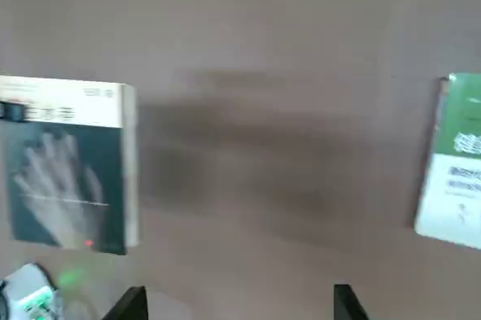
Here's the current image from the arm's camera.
Question: lateral offset of the book near 469,205 from the gripper fingers?
Answer: Right by 30.8 centimetres.

Question: If the gripper moves 70 centimetres in the direction it points, is it still short of the book near 469,205, or not? Answer yes or no.
Answer: No.

